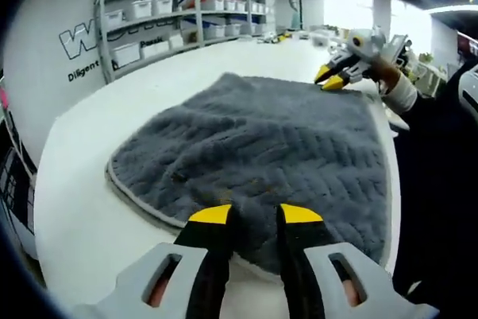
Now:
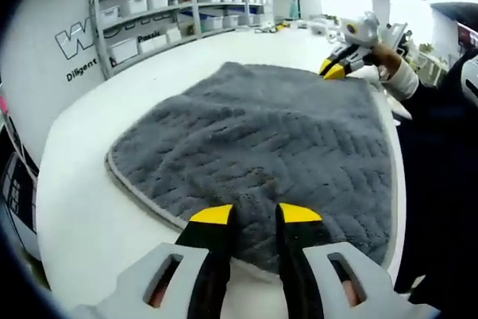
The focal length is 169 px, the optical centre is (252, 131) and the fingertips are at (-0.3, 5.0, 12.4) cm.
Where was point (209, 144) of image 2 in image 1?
[210, 153]
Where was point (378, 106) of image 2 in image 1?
[375, 119]
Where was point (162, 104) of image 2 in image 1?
[162, 114]
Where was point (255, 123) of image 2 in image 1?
[255, 132]
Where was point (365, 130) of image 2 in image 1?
[362, 141]
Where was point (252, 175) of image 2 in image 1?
[252, 184]
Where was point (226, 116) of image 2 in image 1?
[227, 127]
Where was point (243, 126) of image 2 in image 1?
[244, 135]
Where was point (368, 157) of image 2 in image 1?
[365, 168]
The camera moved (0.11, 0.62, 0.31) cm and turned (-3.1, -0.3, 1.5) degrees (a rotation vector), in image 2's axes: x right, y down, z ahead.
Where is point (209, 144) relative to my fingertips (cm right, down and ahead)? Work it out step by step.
Match in image 1: (210, 153)
Lens distortion: small
Corrected for the turn = (210, 153) rotated by (3.1, 0.3, -1.5) degrees = (212, 145)
Disparity in x = 212 - 209 = 3 px, too small to triangulate
Depth: about 17.0 cm
Right of the camera = (x - centre x) * depth / focal length = (209 - 252) * 17.0 / 169 = -4.3 cm
Down from the camera = (y - centre y) * depth / focal length = (144 - 131) * 17.0 / 169 = 1.3 cm
From the fingertips = (right, down, depth) - fingertips = (-4.3, 1.3, 17.0) - (-0.3, 5.0, 12.4) = (-4.0, -3.7, 4.6) cm
Between the fingers? no
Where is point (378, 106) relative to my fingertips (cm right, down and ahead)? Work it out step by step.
Match in image 1: (375, 119)
Lens distortion: too large to triangulate
Depth: about 23.5 cm
Right of the camera: about 22.3 cm
Down from the camera: about -4.3 cm
From the fingertips = (right, down, depth) - fingertips = (22.3, -4.3, 23.5) - (-0.3, 5.0, 12.4) = (22.6, -9.3, 11.1) cm
Between the fingers? no
